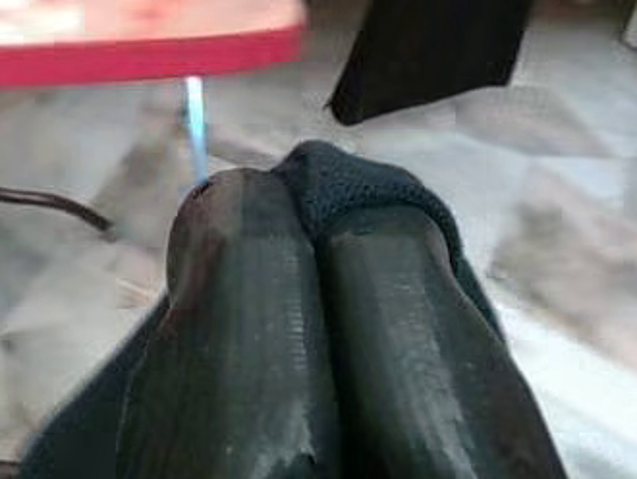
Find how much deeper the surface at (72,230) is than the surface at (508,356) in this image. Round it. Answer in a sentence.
The surface at (72,230) is farther from the camera than the surface at (508,356) by 113 centimeters.

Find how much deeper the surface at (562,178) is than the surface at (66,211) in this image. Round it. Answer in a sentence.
The surface at (562,178) is farther from the camera than the surface at (66,211) by 31 centimeters.

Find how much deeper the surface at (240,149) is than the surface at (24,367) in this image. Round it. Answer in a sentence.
The surface at (240,149) is farther from the camera than the surface at (24,367) by 39 centimeters.

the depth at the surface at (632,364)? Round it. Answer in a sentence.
The depth of the surface at (632,364) is 114 centimeters.

